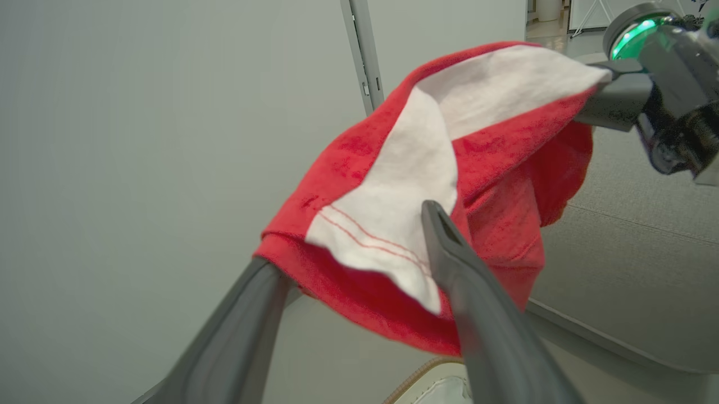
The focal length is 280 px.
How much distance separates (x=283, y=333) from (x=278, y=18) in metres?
0.743

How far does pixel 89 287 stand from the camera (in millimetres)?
464

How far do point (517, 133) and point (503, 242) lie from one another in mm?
52

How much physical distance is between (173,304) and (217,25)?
1.876 ft

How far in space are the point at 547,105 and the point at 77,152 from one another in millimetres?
607

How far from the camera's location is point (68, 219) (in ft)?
1.389

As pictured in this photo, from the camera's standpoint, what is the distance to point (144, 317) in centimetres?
53.5

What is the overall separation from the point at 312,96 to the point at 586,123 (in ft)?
1.960

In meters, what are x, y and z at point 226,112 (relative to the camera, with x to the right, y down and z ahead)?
(-0.266, -0.162, 0.544)

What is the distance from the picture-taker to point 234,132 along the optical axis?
563 mm

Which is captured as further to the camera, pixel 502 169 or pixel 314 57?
pixel 314 57

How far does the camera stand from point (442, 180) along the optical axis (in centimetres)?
10.7

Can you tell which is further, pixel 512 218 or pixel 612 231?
pixel 612 231

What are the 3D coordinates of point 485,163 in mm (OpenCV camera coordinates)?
(55, -13, 118)

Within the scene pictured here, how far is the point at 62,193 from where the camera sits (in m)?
0.410

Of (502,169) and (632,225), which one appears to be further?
(632,225)

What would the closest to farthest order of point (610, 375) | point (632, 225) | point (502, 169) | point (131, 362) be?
point (502, 169) → point (632, 225) → point (610, 375) → point (131, 362)

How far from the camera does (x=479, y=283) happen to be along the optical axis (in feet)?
0.227

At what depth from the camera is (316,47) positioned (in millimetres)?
632

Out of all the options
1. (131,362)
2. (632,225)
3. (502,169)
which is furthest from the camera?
(131,362)

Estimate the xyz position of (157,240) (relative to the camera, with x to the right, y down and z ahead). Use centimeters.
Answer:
(-39.3, 9.3, 51.9)

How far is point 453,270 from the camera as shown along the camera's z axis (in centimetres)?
7.7

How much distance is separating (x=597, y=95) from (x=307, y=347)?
2.387 ft
